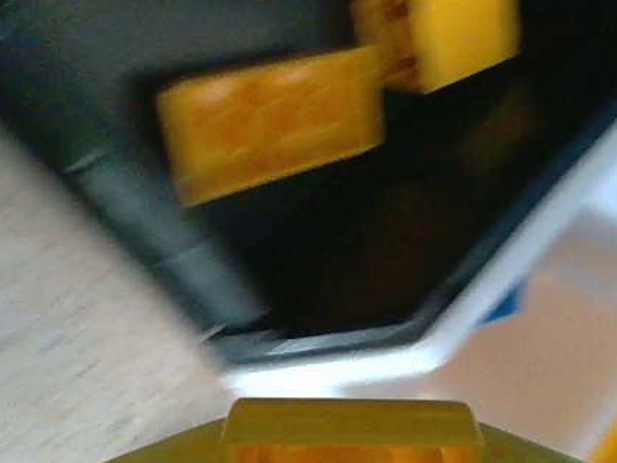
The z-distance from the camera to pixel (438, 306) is 14.6 cm.
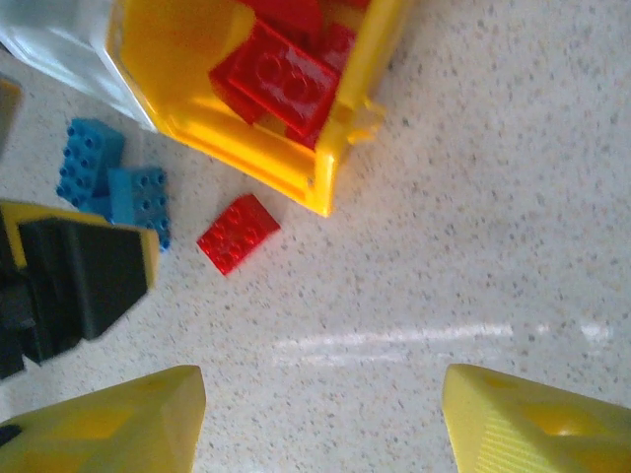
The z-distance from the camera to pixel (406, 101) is 21.3 cm.
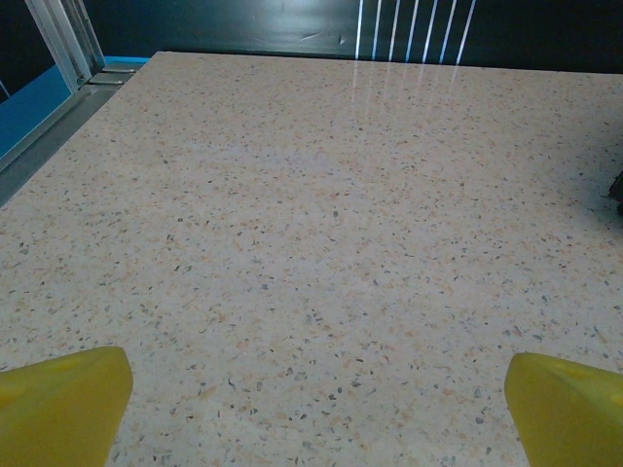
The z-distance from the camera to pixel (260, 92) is 36.2 cm.
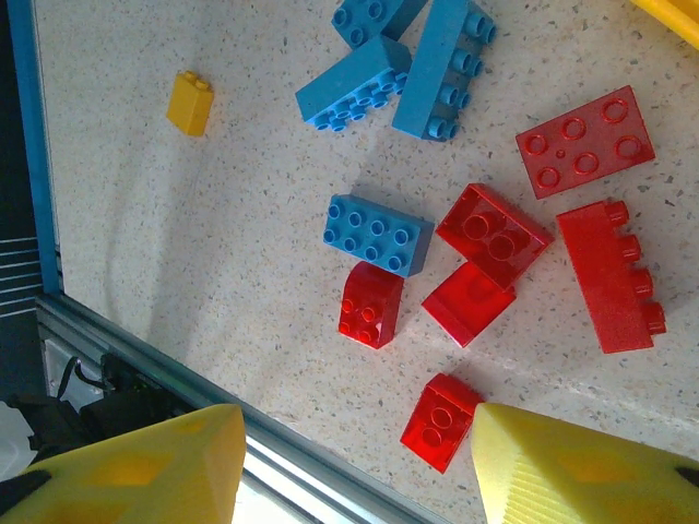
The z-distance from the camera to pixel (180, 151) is 37.7 cm.
